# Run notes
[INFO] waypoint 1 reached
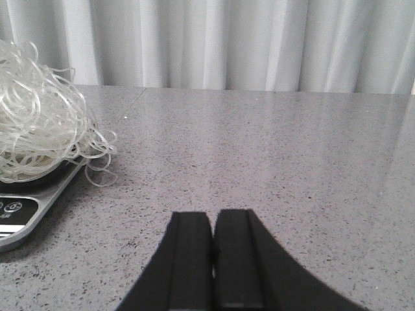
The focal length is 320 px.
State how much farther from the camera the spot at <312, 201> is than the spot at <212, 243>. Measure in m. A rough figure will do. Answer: 0.21
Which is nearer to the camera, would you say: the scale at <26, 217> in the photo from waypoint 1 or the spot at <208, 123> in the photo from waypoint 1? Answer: scale at <26, 217> in the photo from waypoint 1
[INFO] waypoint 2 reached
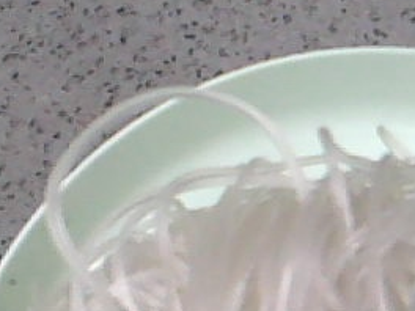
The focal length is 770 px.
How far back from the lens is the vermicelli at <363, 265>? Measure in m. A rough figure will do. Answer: 0.11
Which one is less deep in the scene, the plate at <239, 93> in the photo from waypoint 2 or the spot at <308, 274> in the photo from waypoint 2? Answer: spot at <308, 274> in the photo from waypoint 2
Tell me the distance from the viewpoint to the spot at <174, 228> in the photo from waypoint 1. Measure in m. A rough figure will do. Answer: 0.10
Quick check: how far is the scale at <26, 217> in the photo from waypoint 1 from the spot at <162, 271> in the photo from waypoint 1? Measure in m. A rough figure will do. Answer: 0.20
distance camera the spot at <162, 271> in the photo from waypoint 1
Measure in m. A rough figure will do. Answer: 0.08
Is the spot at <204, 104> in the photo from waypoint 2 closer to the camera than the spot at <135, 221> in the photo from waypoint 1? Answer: Yes.
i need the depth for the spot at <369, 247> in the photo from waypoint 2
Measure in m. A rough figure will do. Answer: 0.12
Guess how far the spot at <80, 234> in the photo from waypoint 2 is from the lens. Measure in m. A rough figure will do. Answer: 0.19
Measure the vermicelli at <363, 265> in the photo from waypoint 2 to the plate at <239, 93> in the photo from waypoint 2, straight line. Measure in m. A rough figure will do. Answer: 0.09
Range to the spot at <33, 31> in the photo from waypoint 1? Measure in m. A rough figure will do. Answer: 0.66
